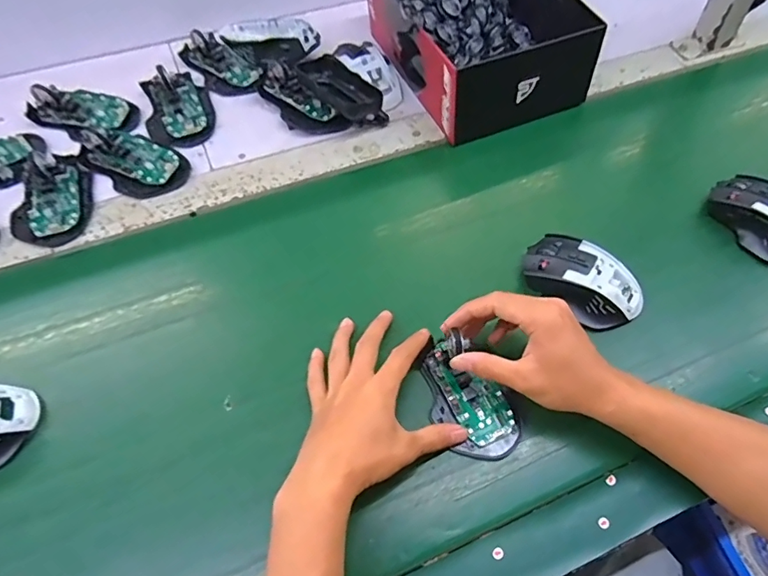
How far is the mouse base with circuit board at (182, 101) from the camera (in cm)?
54.4
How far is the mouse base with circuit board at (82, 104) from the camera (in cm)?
53.5
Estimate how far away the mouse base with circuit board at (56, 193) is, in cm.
48.4
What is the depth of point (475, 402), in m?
0.393
